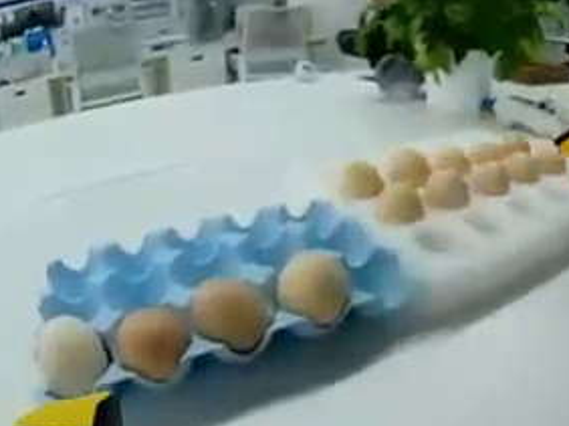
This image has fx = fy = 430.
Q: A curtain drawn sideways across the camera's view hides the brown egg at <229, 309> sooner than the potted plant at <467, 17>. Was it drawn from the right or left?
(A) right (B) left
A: B
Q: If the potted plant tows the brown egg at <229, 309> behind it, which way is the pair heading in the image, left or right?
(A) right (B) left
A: A
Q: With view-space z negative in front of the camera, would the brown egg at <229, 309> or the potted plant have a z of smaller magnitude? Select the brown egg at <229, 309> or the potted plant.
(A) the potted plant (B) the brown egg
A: B
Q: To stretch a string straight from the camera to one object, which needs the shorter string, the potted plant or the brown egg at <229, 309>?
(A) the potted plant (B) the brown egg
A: B
